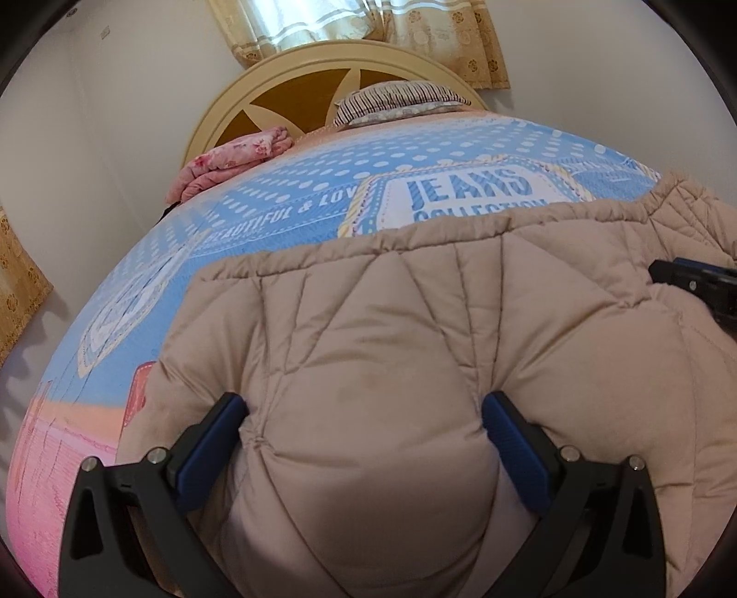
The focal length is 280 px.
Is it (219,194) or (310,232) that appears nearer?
(310,232)

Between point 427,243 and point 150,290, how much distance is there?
0.461m

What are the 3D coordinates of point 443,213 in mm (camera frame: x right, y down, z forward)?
(91, -111, 289)

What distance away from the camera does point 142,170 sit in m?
1.339

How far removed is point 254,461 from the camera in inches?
3.62

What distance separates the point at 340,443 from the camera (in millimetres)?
88

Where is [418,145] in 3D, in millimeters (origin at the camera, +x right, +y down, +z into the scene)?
(133, -388, 558)

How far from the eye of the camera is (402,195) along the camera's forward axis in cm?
35.4

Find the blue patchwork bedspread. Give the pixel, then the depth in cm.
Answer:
(295, 193), 48.9 cm

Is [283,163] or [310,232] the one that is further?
[283,163]

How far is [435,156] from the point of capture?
470 mm

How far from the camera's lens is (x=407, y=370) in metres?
0.099

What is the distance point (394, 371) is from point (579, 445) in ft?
0.257

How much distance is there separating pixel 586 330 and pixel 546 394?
0.034 meters

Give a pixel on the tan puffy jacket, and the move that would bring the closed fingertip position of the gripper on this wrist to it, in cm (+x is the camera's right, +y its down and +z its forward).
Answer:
[369, 331], offset (0.3, -2.8, -2.4)

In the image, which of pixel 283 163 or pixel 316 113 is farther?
pixel 316 113

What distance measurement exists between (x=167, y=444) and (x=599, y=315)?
0.631 ft

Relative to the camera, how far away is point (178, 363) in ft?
0.362

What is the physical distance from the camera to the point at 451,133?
2.061ft
